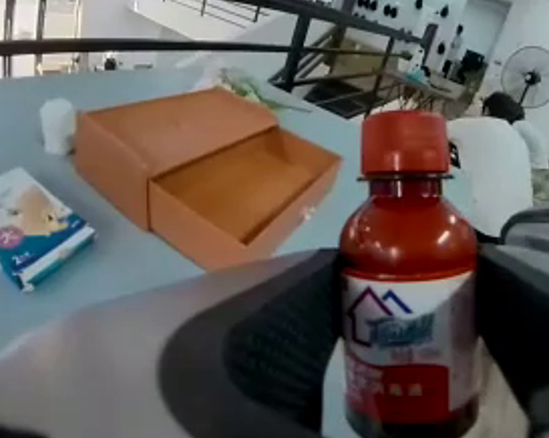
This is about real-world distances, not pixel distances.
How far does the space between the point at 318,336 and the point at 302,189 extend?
1.220ft

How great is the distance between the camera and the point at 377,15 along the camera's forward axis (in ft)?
16.11

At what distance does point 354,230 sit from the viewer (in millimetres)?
93

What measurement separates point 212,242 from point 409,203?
0.810ft

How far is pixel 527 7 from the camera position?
240.0 cm

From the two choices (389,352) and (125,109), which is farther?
(125,109)

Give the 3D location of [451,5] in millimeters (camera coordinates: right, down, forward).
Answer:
(3011, -3835, 3895)

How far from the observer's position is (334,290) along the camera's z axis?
97 mm

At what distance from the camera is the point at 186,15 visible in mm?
4606

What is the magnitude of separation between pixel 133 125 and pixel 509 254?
391mm

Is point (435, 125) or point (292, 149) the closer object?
point (435, 125)

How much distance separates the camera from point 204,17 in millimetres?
4533

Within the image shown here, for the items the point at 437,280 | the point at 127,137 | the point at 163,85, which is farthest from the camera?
the point at 163,85

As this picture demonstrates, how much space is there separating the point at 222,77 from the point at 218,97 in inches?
6.08

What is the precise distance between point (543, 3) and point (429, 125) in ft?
15.70

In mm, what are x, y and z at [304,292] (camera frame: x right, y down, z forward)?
(7, 19, 84)

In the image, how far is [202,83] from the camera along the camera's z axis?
1.913 ft

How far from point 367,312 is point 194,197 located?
0.33m

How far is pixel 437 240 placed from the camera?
77 millimetres

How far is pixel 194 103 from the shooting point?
449mm

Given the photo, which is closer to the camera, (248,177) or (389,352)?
(389,352)

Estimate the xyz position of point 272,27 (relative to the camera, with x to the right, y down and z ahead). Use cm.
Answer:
(-15.7, -201.5, 295.3)

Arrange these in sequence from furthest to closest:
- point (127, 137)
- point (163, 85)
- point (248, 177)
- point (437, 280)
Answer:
point (163, 85), point (248, 177), point (127, 137), point (437, 280)
